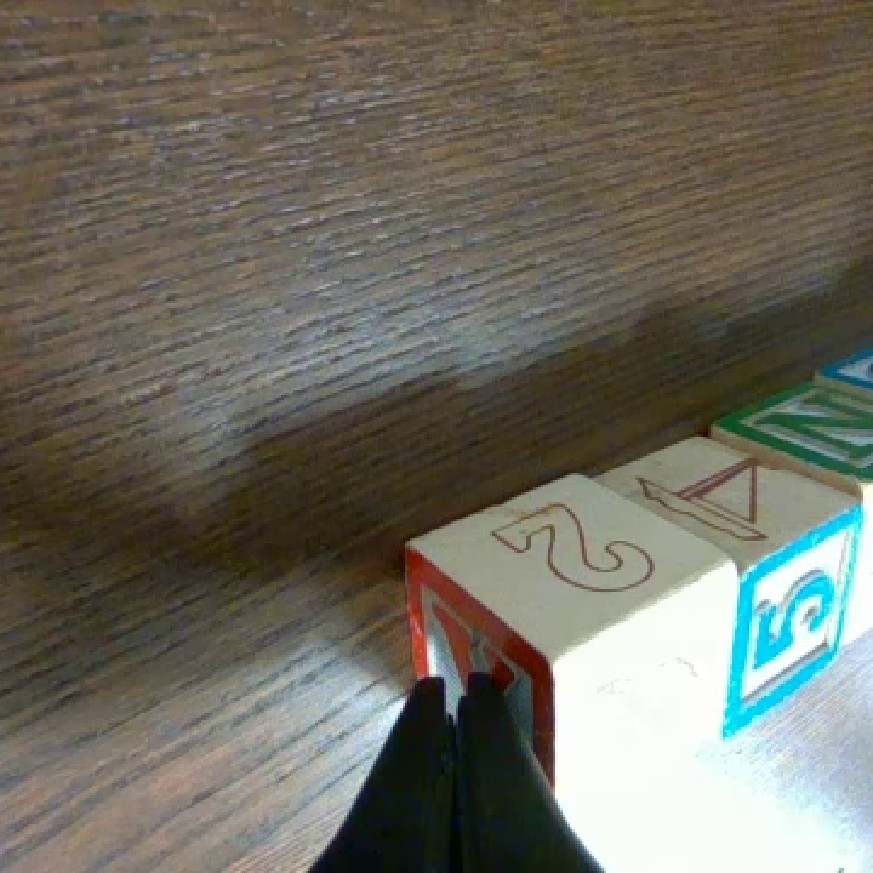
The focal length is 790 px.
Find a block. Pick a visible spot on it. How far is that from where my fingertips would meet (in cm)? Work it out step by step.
Where the fingertips would meet: at (454, 716), depth ≈ 9.5 cm
Block: at (782, 520), depth ≈ 10.9 cm
Ahead = object depth - fingertip depth = 10.9 - 9.5 = 1.4 cm
Right of the fingertips ≈ 4.5 cm
Down from the fingertips ≈ -2.2 cm
Total distance = √(ahead² + right² + down²) = √(1.4² + 4.5² + (-2.2)²) = 5.2 cm
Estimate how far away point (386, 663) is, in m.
0.110
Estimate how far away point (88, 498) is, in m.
0.079
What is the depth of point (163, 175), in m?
0.074
